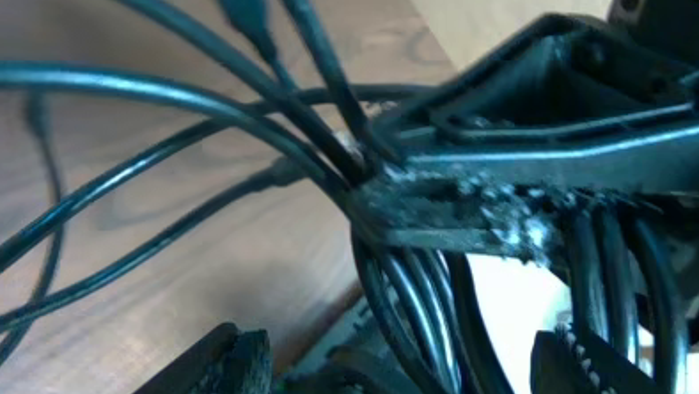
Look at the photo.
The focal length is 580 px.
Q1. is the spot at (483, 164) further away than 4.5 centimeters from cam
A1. yes

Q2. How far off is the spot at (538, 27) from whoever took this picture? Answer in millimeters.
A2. 128 millimeters

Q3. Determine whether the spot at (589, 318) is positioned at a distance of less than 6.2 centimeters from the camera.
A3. no

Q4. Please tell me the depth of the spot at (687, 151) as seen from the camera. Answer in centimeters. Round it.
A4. 10 centimeters

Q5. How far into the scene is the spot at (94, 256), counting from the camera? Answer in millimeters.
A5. 424 millimeters

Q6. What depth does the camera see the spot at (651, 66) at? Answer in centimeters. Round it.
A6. 12 centimeters

